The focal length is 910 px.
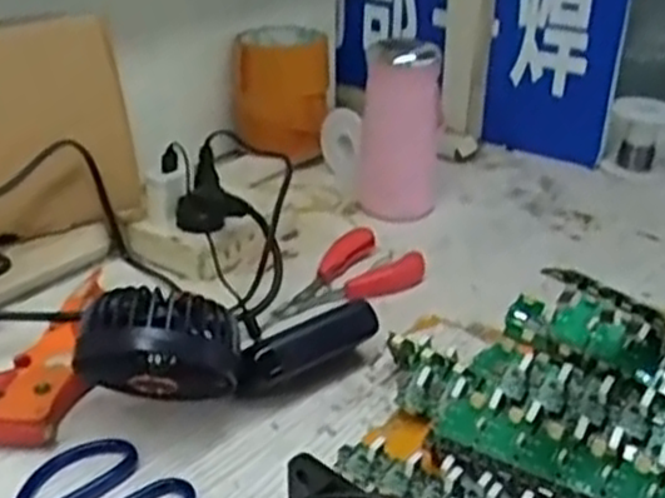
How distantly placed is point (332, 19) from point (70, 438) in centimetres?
56.2

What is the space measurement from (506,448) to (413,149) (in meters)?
0.33

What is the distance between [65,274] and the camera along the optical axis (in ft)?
2.11

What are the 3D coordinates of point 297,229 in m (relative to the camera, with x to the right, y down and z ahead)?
(-0.028, -0.015, 0.714)

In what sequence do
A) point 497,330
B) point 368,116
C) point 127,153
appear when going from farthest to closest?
point 368,116
point 127,153
point 497,330

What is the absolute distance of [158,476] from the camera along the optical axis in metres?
0.48

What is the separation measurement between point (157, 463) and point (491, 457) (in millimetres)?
177

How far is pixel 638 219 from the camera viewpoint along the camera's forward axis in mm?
738

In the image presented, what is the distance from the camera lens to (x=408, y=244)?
0.70m

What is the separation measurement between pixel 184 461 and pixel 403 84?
0.35 meters

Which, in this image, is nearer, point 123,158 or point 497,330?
point 497,330

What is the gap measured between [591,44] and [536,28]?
54 millimetres

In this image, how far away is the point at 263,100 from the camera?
0.78 metres

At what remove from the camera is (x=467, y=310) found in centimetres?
62.5

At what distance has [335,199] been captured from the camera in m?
0.78

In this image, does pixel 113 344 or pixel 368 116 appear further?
pixel 368 116

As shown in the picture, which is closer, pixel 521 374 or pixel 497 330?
pixel 521 374

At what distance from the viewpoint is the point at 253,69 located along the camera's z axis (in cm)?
77.6

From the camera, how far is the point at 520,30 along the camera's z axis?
2.728 feet

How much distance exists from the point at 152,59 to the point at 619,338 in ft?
1.39

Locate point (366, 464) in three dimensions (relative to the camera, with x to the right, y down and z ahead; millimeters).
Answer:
(18, 112, 471)

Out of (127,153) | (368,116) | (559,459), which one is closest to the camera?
(559,459)

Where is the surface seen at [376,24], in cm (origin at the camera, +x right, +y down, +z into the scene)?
(4.5, -23.0, 92.6)
